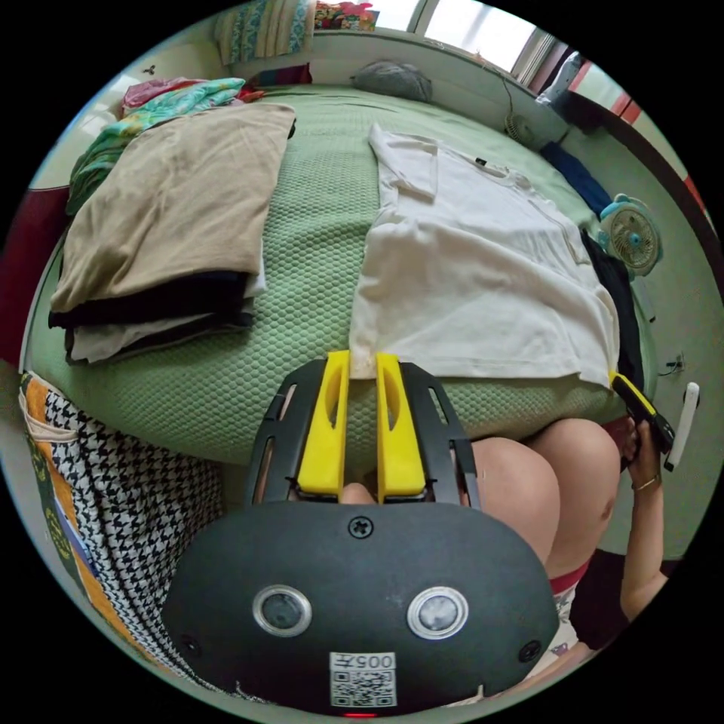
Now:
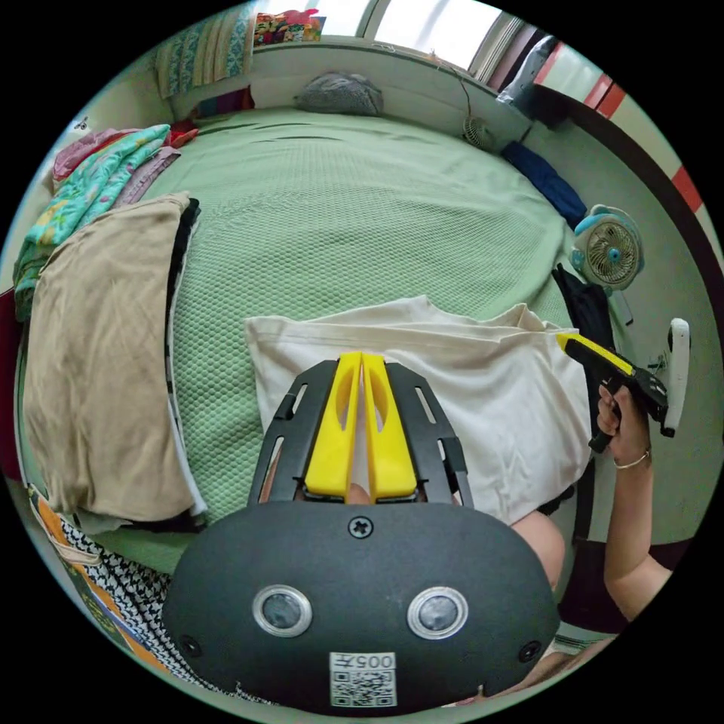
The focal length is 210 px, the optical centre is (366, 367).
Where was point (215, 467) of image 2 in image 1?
[286, 265]
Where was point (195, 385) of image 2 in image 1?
[288, 206]
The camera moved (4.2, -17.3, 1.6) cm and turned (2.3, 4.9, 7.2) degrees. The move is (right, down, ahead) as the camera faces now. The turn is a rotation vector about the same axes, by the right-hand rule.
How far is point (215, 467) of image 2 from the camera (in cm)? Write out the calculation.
Same point in image 1: (286, 265)
Lens distortion: too large to triangulate
Depth by eye ~ 15.7 cm
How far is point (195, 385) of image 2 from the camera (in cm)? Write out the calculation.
Same point in image 1: (288, 206)
Lens distortion: too large to triangulate
Depth by eye ~ 16.3 cm
